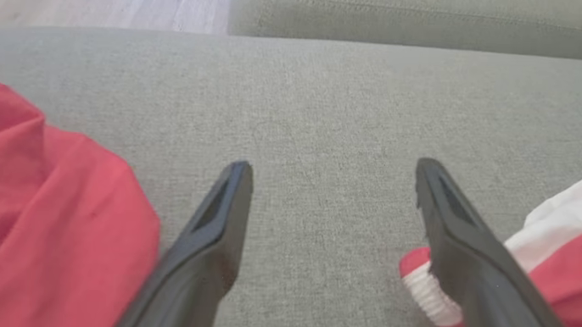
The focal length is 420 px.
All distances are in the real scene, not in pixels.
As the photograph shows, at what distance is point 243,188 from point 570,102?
31.3 cm

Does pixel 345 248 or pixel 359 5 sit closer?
pixel 345 248

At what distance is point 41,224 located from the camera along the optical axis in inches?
6.12

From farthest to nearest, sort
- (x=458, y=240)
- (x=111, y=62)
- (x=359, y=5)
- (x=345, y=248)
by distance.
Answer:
(x=359, y=5) > (x=111, y=62) > (x=345, y=248) > (x=458, y=240)

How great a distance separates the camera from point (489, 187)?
0.231 metres

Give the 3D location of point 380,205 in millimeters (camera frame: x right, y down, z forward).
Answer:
(48, 22, 218)

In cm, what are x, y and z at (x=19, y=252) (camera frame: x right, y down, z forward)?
(-9.0, 2.9, 14.8)

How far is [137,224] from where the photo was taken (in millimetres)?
176

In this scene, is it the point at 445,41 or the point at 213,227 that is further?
the point at 445,41

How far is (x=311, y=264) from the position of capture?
193 mm

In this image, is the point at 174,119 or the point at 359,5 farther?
the point at 359,5

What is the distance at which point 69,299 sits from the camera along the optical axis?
150 mm

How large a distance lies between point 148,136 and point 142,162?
20 mm

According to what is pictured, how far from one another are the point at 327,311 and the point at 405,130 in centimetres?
13.0

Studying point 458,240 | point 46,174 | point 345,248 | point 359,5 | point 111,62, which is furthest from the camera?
point 359,5

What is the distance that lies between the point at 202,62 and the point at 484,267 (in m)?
0.274

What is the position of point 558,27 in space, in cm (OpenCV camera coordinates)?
(36.7, -18.7, 52.2)

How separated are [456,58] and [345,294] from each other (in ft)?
0.817

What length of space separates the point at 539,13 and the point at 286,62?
418 millimetres

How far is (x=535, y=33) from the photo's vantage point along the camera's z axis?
520 mm

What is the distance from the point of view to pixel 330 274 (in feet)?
0.626

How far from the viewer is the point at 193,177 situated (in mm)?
224

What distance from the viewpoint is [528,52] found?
530mm
